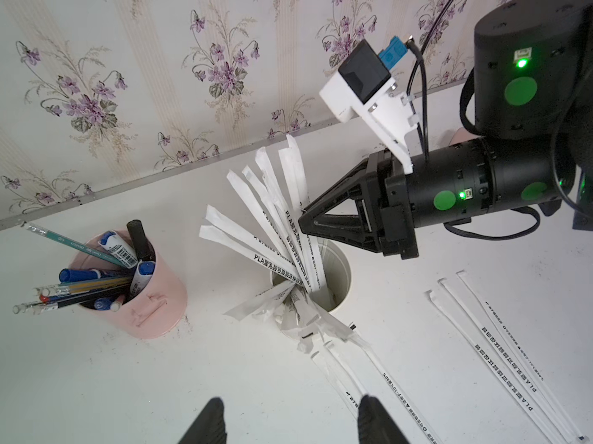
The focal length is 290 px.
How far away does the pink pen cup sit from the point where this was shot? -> Somewhere near 329 mm.
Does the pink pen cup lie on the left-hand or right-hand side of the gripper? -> Pretty sure it's left.
